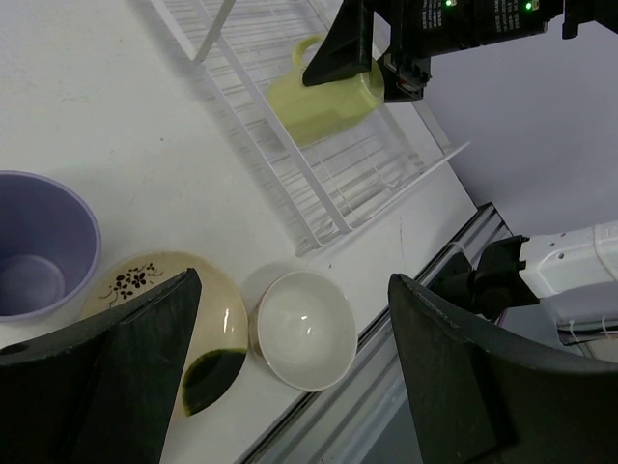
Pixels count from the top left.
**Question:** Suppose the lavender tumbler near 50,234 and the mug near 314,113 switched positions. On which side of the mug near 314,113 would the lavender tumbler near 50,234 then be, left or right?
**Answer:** Right

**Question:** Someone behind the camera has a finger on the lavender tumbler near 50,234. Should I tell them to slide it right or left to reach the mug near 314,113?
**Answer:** Right

